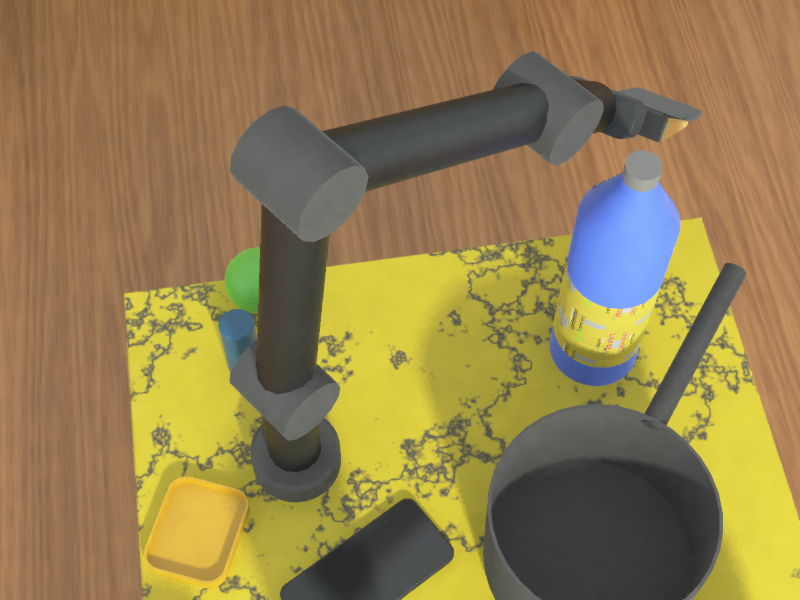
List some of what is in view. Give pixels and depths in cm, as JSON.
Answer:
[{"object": "bottle", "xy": [614, 272], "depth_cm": 112.4}, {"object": "cylinder", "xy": [236, 334], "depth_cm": 123.8}]

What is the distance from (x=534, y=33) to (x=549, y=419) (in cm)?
144.4

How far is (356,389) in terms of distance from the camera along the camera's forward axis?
4.282 ft

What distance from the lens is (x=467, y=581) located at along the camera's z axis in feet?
3.963

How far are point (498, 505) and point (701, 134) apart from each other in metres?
1.299

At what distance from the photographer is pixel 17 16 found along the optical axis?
2490 millimetres

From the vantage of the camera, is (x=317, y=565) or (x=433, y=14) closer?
(x=317, y=565)

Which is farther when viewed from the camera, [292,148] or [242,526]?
[242,526]

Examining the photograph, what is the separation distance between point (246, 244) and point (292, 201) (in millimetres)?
1384

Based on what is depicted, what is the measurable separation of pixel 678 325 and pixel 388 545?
0.378 meters

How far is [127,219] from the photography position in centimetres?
226.2

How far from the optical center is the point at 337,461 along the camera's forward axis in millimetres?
1233

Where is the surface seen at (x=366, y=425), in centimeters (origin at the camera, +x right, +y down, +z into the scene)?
(-3.3, 12.2, 128.6)

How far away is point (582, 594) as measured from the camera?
3.931 ft

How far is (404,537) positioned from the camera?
1220mm

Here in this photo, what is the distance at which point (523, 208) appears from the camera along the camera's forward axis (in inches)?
89.65

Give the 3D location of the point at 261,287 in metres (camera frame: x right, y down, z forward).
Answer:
(-0.104, -0.009, 0.989)

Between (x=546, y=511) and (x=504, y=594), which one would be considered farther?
(x=546, y=511)
